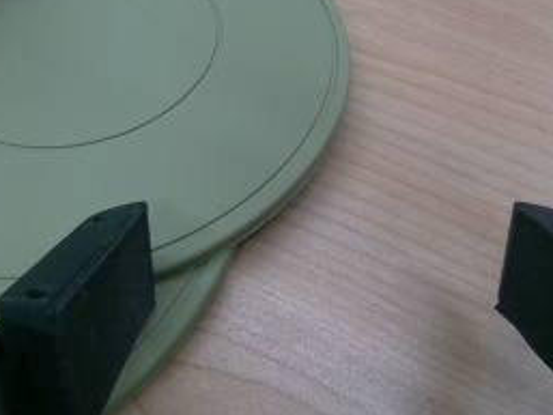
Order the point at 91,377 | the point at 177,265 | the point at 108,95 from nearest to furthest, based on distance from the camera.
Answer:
the point at 91,377 → the point at 177,265 → the point at 108,95

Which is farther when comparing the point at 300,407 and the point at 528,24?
the point at 528,24

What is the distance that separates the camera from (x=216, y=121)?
4.94 inches

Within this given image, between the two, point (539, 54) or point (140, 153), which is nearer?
point (140, 153)

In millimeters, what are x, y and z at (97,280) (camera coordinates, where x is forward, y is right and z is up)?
(67, -25, -10)

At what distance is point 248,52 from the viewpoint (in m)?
0.136

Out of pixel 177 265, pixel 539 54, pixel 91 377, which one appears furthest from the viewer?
pixel 539 54

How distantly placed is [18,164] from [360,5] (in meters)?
0.126

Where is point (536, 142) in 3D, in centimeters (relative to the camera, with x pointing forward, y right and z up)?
(14.0, 8.0, 2.0)

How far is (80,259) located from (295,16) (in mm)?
101

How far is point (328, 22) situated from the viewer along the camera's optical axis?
13.5cm

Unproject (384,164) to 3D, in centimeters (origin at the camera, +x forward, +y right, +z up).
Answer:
(13.5, 3.1, 1.3)

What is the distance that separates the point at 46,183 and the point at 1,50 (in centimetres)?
5.8

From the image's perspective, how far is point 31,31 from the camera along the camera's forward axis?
0.457 feet

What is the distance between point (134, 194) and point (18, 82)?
2.39 inches

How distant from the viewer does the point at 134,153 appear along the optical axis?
0.106 meters

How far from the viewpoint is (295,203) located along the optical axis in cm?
12.9

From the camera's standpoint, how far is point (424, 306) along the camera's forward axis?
0.115 metres

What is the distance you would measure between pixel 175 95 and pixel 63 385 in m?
0.088

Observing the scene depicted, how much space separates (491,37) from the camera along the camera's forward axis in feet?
0.534

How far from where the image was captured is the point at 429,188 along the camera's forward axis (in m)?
0.131

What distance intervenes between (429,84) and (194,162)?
83 mm
